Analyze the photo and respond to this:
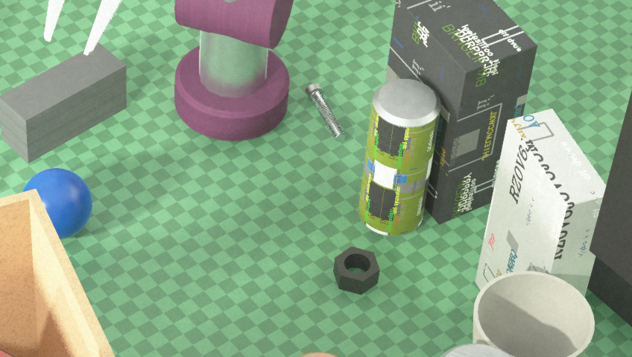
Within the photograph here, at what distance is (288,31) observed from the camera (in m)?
1.681

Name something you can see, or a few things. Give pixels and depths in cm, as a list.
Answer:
- block [62, 103]: 153.2 cm
- bolt [324, 111]: 159.8 cm

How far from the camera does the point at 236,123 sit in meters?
1.560

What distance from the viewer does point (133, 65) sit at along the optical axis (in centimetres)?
163.6

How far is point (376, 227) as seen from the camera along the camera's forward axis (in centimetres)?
151.0

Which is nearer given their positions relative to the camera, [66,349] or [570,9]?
[66,349]

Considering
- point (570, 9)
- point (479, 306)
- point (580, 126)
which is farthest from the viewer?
point (570, 9)

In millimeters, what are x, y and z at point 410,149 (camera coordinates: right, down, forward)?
(73, -23, 1440)

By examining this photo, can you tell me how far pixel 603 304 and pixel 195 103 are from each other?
0.375 m

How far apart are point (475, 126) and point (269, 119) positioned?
198 mm

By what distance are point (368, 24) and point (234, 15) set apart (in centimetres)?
23.5

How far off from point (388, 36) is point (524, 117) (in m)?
0.346

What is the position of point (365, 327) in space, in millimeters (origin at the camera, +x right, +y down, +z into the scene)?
(38, 116, 1452)

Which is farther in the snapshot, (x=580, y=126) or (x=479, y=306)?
(x=580, y=126)

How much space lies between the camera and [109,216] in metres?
1.512

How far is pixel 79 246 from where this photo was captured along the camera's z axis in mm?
1488

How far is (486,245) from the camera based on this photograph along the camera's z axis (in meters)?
1.452

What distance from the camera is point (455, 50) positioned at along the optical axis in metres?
1.422
